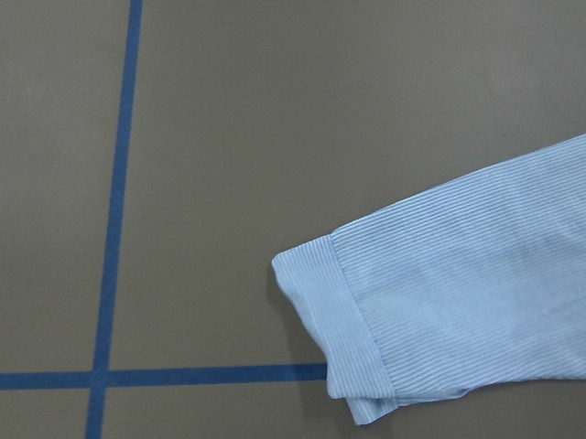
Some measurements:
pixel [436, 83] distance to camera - 13.0 in
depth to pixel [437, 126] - 12.6 in
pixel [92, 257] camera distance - 11.3 in
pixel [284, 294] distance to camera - 10.8 in
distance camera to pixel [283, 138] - 12.3 in
